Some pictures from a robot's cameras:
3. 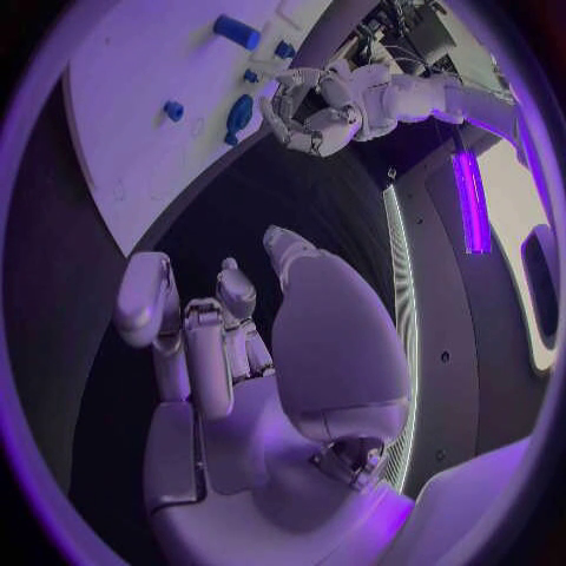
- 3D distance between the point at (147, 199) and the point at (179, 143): 2.8 in.
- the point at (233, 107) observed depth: 7.4 in.
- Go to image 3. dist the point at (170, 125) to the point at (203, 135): 3.1 in.
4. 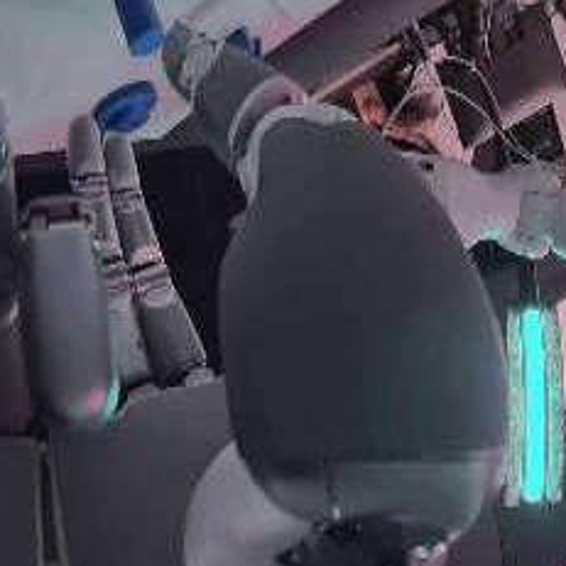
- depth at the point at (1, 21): 3.5 in.
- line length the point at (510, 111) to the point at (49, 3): 68.2 in.
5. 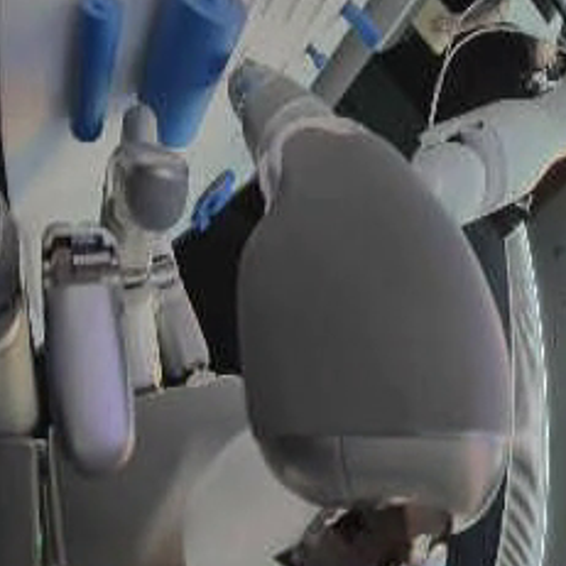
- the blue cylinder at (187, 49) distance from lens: 3.9 in.
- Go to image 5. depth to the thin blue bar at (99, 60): 3.2 in.
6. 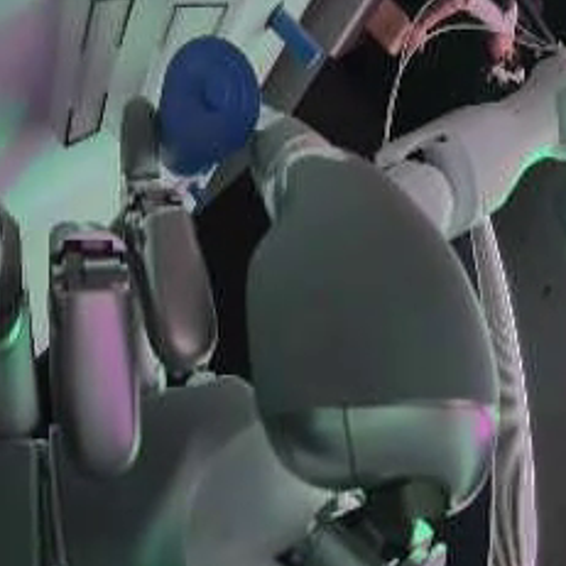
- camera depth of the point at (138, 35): 3.7 in.
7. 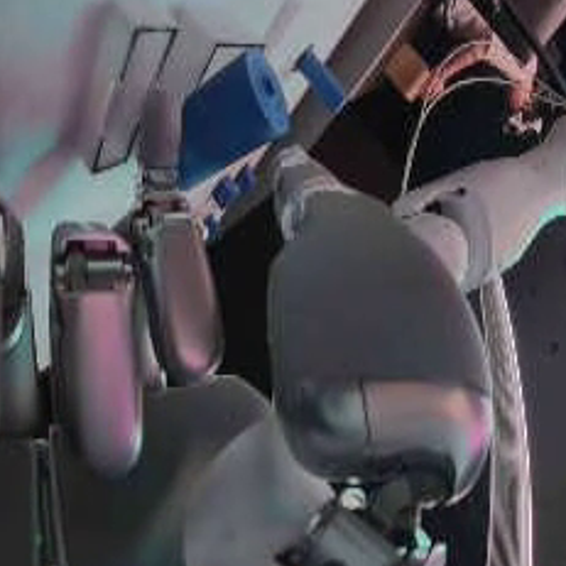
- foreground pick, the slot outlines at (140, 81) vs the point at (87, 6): The point at (87, 6).
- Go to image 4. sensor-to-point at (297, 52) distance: 15.8 in.
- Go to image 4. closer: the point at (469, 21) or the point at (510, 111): The point at (469, 21).
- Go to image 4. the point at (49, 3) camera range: 4.0 in.
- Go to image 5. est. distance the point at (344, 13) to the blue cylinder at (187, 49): 8.4 in.
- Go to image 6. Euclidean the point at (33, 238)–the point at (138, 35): 4.2 in.
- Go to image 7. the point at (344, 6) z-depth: 8.8 in.
